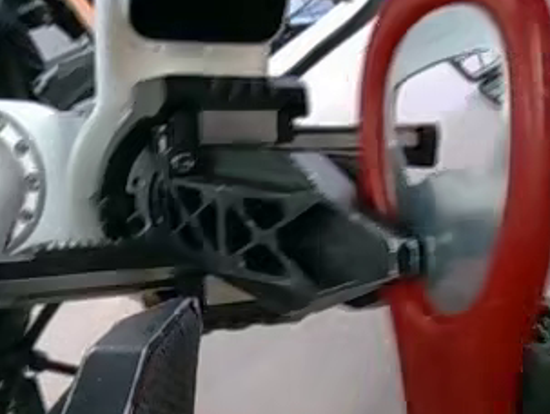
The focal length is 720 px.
camera range to point (69, 197): 0.199 meters
3D dist point (8, 109) to point (146, 364): 0.197 meters
camera-nearest of point (436, 380) and point (8, 109): point (436, 380)
range to point (244, 220): 0.129 meters
point (146, 364) observed depth: 0.076 meters
point (88, 293) distance from viewpoint: 0.166 meters
